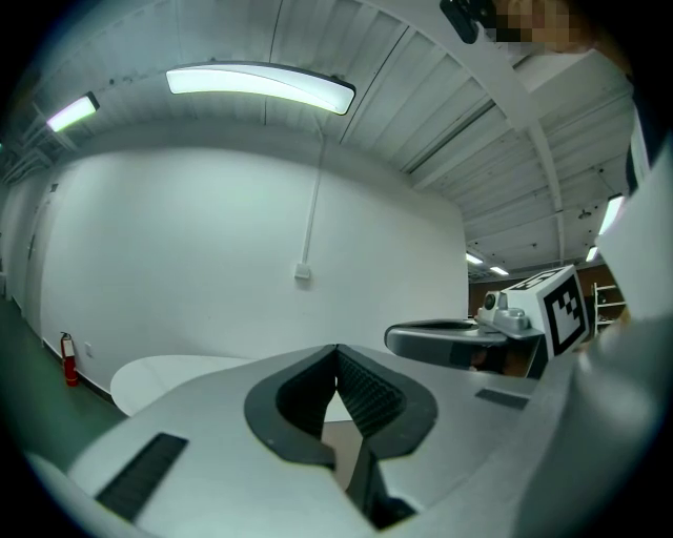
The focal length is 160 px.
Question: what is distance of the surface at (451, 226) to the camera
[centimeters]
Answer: 166.5 centimeters

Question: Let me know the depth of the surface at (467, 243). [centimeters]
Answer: 280.9 centimeters

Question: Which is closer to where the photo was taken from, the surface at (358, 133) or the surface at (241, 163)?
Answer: the surface at (241, 163)

